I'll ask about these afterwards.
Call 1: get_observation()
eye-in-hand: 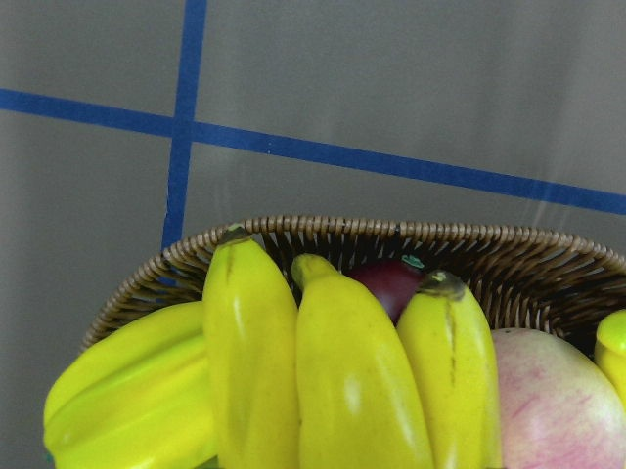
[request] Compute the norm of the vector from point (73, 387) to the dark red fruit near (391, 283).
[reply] 13.2 cm.
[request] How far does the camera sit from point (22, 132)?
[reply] 22.3 cm.
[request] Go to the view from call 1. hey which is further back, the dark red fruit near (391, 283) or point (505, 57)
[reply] Point (505, 57).
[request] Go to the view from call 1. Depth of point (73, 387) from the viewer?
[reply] 17.7 cm.
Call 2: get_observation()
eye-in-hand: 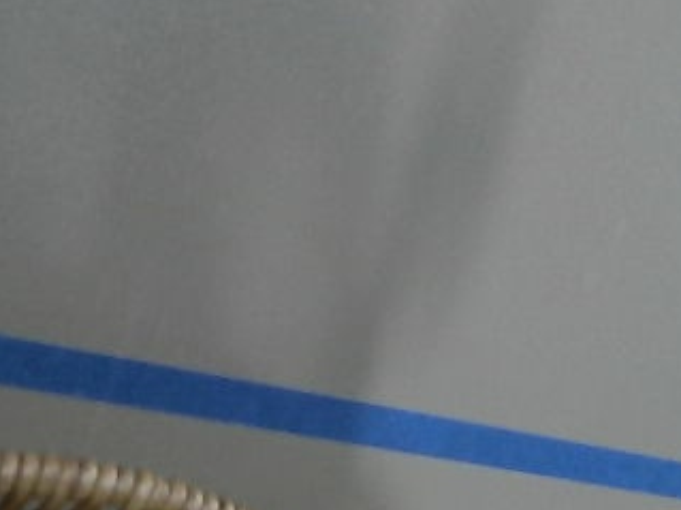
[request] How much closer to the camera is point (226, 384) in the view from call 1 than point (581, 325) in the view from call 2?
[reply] 10.6 cm.
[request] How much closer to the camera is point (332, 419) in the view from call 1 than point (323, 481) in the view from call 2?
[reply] 10.2 cm.
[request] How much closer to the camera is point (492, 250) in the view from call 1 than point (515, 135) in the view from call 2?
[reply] 3.1 cm.
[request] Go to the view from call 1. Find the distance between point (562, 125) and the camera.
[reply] 21.8 cm.
